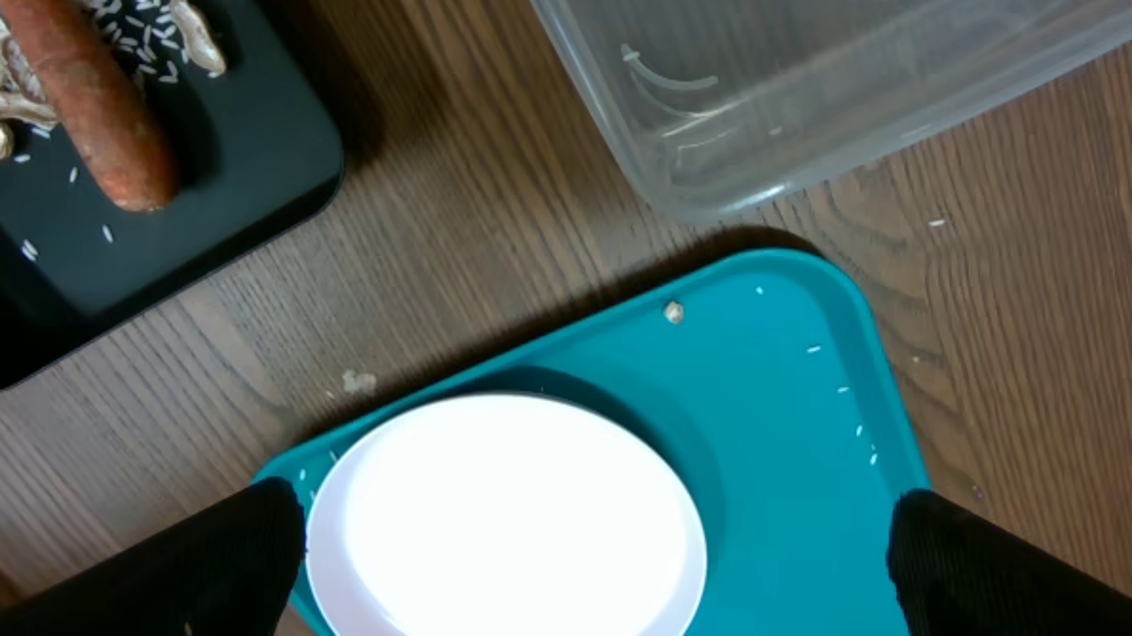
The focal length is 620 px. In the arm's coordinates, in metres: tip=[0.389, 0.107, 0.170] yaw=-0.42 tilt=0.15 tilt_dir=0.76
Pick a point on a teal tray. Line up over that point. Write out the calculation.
Teal tray: at (751, 388)
Spot straight below the gripper: (575, 245)
Gap right in the image ≈ 0.079 m
Gap up in the image ≈ -0.067 m
Image right, in the arm's axes = (cos(yaw), sin(yaw)) = (cos(-0.42), sin(-0.42)) = (0.913, -0.408)
Image up, in the arm's axes = (-sin(yaw), cos(yaw)) = (0.408, 0.913)
Move = gap right × image right + gap up × image up = 0.079 × (0.913, -0.408) + (-0.067) × (0.408, 0.913) = (0.045, -0.093) m
New position = tip + move = (0.389, 0.107) + (0.045, -0.093) = (0.434, 0.014) m
Length of the move = √(0.045² + (-0.093)²) = 0.103 m
Lined up before moving (within 0.02 m)? 0.103 ≥ 0.02, so no
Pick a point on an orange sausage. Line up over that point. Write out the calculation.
Orange sausage: at (122, 143)
Spot straight below the gripper: (575, 245)
Gap right in the image ≈ -0.162 m
Gap up in the image ≈ 0.044 m
Image right, in the arm's axes = (cos(yaw), sin(yaw)) = (cos(-0.42), sin(-0.42)) = (0.913, -0.408)
Image up, in the arm's axes = (-sin(yaw), cos(yaw)) = (0.408, 0.913)
Move = gap right × image right + gap up × image up = -0.162 × (0.913, -0.408) + 0.044 × (0.408, 0.913) = (-0.130, 0.106) m
New position = tip + move = (0.389, 0.107) + (-0.130, 0.106) = (0.259, 0.213) m
Length of the move = √((-0.130)² + 0.106²) = 0.168 m
Lined up before moving (within 0.02 m)? 0.168 ≥ 0.02, so no
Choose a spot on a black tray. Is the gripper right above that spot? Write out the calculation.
Black tray: at (247, 124)
Spot straight below the gripper: (575, 245)
Gap right in the image ≈ -0.129 m
Gap up in the image ≈ 0.050 m
Image right, in the arm's axes = (cos(yaw), sin(yaw)) = (cos(-0.42), sin(-0.42)) = (0.913, -0.408)
Image up, in the arm's axes = (-sin(yaw), cos(yaw)) = (0.408, 0.913)
Move = gap right × image right + gap up × image up = -0.129 × (0.913, -0.408) + 0.050 × (0.408, 0.913) = (-0.097, 0.098) m
New position = tip + move = (0.389, 0.107) + (-0.097, 0.098) = (0.292, 0.205) m
Length of the move = √((-0.097)² + 0.098²) = 0.138 m
Lined up (within 0.02 m)? 0.138 ≥ 0.02, so no
